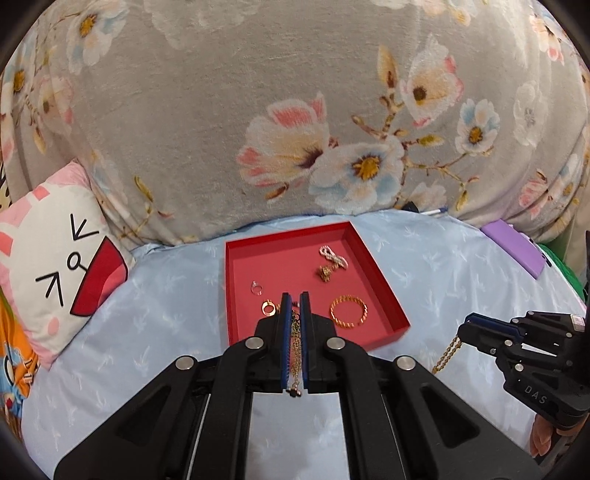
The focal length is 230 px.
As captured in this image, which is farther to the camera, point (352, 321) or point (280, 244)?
point (280, 244)

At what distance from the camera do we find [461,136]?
0.387 metres

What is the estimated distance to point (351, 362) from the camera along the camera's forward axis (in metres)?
0.064

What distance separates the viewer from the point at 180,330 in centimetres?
32.2

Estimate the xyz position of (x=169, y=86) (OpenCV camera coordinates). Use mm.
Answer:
(-210, -256, 272)

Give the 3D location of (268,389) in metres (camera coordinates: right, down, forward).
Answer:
(-0.009, 0.051, 0.064)

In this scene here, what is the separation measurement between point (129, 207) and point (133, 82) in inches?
11.28

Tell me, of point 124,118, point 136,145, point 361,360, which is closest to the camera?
point 361,360

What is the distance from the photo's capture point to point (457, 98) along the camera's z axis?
32.0 centimetres

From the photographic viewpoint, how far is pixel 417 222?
0.491m

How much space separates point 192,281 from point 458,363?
0.491 m

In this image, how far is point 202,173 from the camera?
1.342 feet

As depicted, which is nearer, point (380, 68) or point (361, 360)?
point (361, 360)

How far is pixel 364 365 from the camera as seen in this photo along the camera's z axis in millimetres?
62

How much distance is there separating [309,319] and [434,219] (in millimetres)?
538

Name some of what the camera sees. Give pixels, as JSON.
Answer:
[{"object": "gold chain", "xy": [296, 345]}]

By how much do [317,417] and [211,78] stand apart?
20.16 inches

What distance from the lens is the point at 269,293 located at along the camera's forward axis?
377mm
